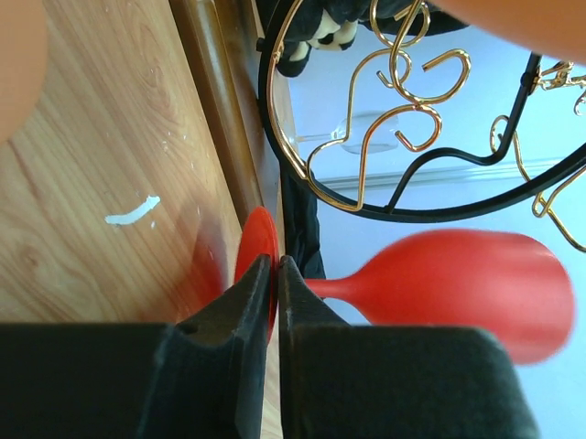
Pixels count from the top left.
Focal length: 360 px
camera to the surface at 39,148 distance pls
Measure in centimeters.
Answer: Roughly 7.8 cm.
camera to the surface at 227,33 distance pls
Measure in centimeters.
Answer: Roughly 18.6 cm.
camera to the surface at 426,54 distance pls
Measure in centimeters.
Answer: Roughly 68.3 cm.
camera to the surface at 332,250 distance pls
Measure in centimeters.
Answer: Roughly 81.8 cm.
